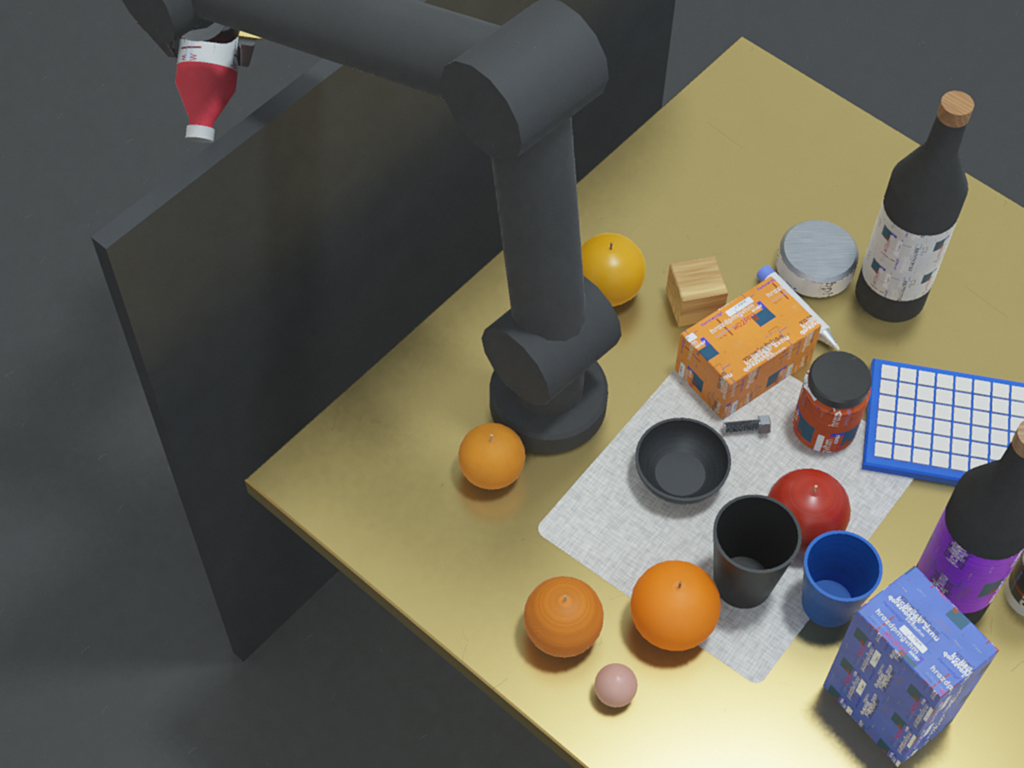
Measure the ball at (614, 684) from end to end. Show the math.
True span ≈ 4.0 cm
Endpoints: (596, 694), (635, 675)
Apparent span = √((635 - 596)² + (694 - 675)²) = 43 px
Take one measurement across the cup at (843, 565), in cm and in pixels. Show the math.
True span ≈ 8.8 cm
Endpoints: (804, 610), (866, 540)
Apparent span = √((866 - 804)² + (610 - 540)²) = 94 px
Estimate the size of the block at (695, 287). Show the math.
True span ≈ 6.2 cm
Endpoints: (686, 261), (705, 316)
Apparent span = √((705 - 686)² + (316 - 261)²) = 58 px
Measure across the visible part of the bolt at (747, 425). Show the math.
True span ≈ 4.8 cm
Endpoints: (723, 428), (770, 423)
Apparent span = √((770 - 723)² + (428 - 423)²) = 47 px
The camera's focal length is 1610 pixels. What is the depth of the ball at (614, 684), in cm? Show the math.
Distance from the camera = focal length × true span / apparent span = 1610 × 4.0 / 43 = 149.8 cm
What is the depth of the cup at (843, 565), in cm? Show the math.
Distance from the camera = focal length × true span / apparent span = 1610 × 8.8 / 94 = 150.7 cm
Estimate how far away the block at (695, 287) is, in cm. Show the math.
Distance from the camera = focal length × true span / apparent span = 1610 × 6.2 / 58 = 172.1 cm
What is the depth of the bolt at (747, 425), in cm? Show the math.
Distance from the camera = focal length × true span / apparent span = 1610 × 4.8 / 47 = 164.4 cm
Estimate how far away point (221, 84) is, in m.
1.73
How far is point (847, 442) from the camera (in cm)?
162.3
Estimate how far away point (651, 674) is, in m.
1.51
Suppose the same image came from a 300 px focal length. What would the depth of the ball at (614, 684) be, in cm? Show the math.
Distance from the camera = focal length × true span / apparent span = 300 × 4.0 / 43 = 27.9 cm
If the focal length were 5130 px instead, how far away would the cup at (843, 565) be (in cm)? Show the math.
Distance from the camera = focal length × true span / apparent span = 5130 × 8.8 / 94 = 480.3 cm
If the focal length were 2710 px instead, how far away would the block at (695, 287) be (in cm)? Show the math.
Distance from the camera = focal length × true span / apparent span = 2710 × 6.2 / 58 = 289.7 cm
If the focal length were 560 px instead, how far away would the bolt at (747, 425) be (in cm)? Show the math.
Distance from the camera = focal length × true span / apparent span = 560 × 4.8 / 47 = 57.2 cm
